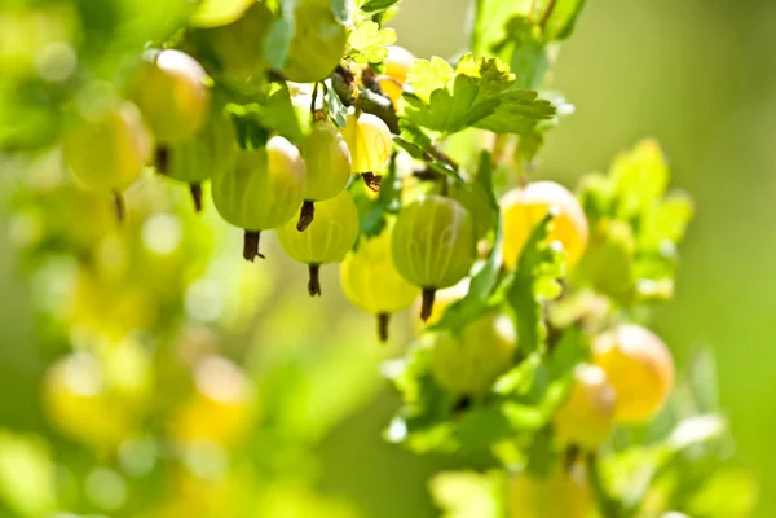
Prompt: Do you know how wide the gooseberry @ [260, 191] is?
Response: I'd say 14 mm.

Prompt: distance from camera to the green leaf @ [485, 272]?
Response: Maybe 300 mm.

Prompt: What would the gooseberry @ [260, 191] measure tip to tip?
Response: I'd guess 21 mm.

